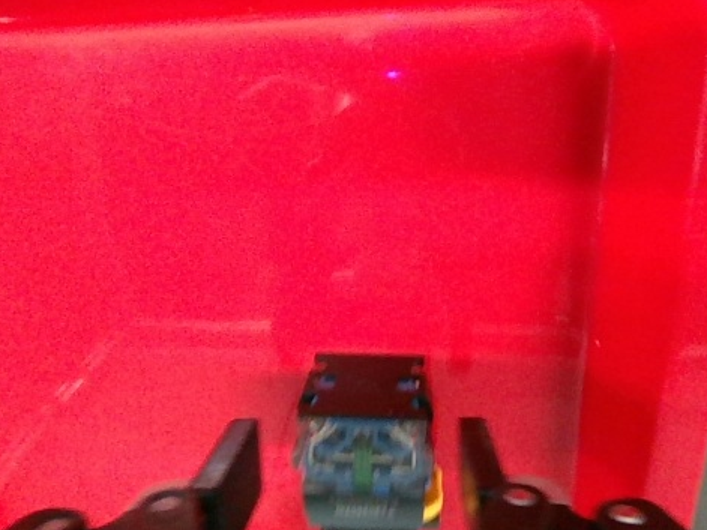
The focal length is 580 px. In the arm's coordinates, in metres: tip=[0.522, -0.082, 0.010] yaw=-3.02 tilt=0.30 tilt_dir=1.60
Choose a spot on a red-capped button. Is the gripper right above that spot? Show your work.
Red-capped button: pixel (365, 416)
Where the gripper would land: (359, 472)
Offset right in the picture: about 0.003 m
Offset up in the picture: about 0.026 m
Picture right, in the arm's axes = (cos(yaw), sin(yaw)) = (cos(-3.02), sin(-3.02)) = (-0.993, -0.121)
Picture up, in the arm's axes = (-sin(yaw), cos(yaw)) = (0.121, -0.993)
Move = offset right * picture right + offset up * picture up = 0.003 * (-0.993, -0.121) + 0.026 * (0.121, -0.993) = (0.000, -0.026) m
Target = tip + move = (0.522, -0.082) + (0.000, -0.026) = (0.522, -0.108) m
Length of the move = sqrt(0.000^2 + (-0.026)^2) = 0.026 m
Lined up (within 0.02 m)? 0.026 >= 0.02, so no
